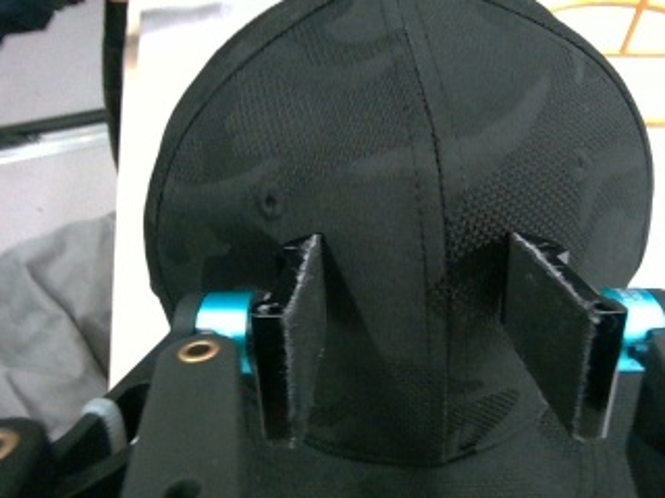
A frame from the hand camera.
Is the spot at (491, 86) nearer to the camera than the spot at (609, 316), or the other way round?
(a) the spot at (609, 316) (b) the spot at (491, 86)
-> (a)
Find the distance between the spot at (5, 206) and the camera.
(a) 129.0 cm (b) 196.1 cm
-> (a)
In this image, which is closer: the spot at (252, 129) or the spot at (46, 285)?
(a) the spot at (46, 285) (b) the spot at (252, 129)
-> (b)
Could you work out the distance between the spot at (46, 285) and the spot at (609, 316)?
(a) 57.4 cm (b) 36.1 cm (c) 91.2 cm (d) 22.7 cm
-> (b)
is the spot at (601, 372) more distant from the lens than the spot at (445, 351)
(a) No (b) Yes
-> (a)
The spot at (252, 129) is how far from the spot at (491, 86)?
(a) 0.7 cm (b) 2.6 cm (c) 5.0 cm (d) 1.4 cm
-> (c)
